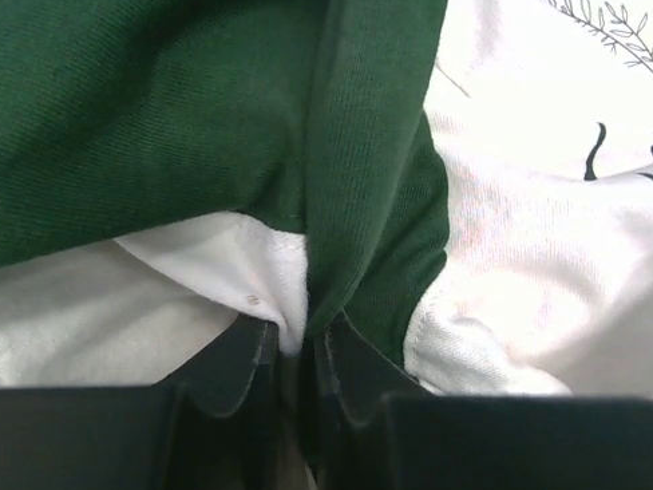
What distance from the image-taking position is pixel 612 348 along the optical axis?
0.473ft

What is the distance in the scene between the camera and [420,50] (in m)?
0.106

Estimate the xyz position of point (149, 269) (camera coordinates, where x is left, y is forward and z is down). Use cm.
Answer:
(4.0, 11.8, 0.6)

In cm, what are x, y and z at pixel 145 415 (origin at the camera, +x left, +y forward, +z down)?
(1.2, 3.3, 1.1)

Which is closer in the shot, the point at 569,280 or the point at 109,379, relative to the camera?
the point at 109,379

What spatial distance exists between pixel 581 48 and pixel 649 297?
0.076 meters

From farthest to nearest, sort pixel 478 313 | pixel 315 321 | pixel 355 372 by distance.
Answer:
pixel 478 313, pixel 315 321, pixel 355 372

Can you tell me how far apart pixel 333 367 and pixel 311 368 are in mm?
20

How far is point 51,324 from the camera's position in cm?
11.1

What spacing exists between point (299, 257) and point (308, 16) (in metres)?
0.052

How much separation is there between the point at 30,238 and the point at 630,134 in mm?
169

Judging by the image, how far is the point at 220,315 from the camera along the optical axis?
122 millimetres

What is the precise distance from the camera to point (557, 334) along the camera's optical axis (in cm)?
14.1

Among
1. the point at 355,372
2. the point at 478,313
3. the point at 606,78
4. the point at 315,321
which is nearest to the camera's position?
the point at 355,372

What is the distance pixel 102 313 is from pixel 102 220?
0.026 meters

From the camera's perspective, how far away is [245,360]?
9.0cm

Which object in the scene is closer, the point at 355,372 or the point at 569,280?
the point at 355,372

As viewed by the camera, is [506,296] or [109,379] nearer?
[109,379]

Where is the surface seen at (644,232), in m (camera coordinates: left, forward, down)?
(-0.084, 0.142, -0.003)

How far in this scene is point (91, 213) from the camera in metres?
0.097

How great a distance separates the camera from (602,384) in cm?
14.5

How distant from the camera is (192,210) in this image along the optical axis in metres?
0.105

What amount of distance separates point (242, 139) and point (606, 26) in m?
0.125
